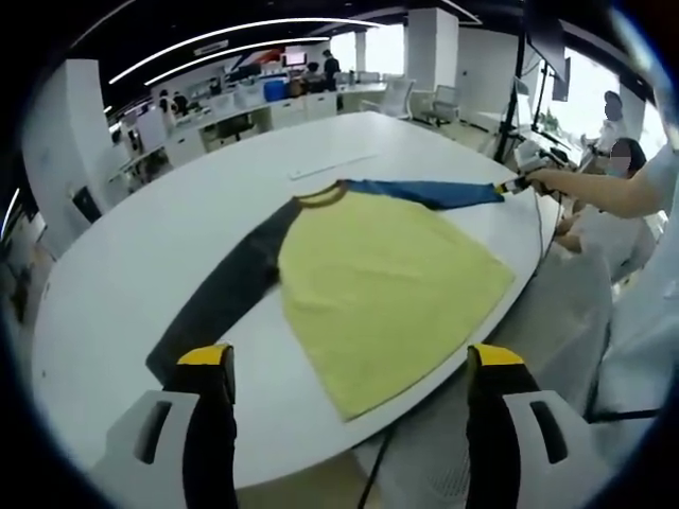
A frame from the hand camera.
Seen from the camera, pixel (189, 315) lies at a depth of 29.7 cm.
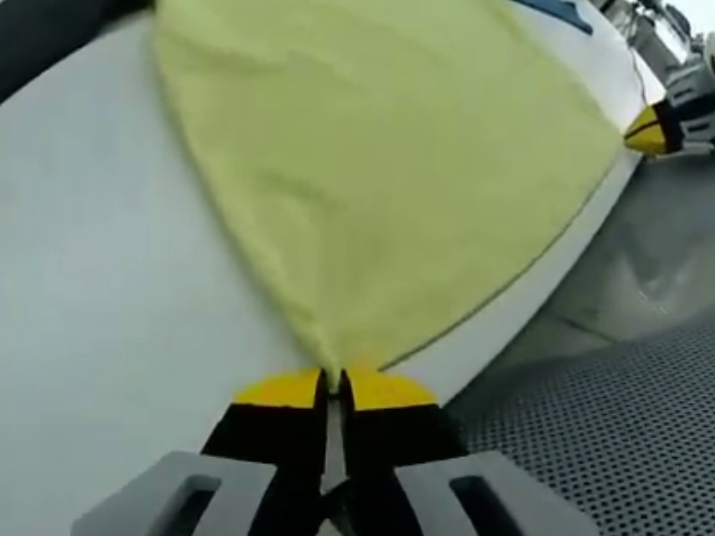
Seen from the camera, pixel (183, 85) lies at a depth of 14.1 cm.
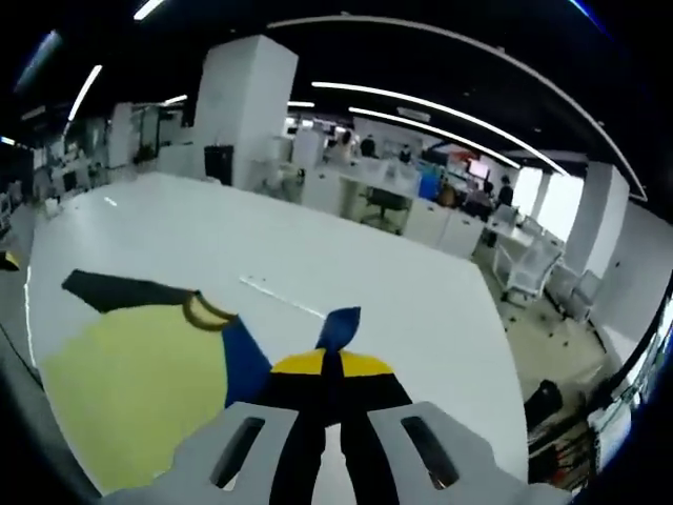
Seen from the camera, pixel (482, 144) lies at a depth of 511.1 cm.
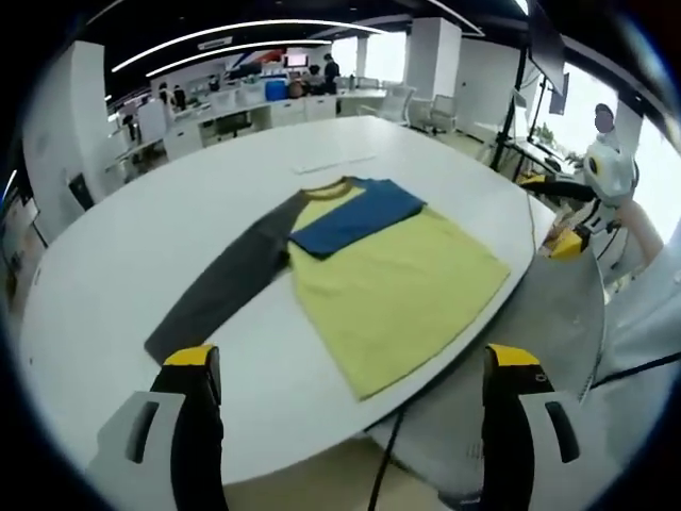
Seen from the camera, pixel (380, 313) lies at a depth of 30.6 cm.
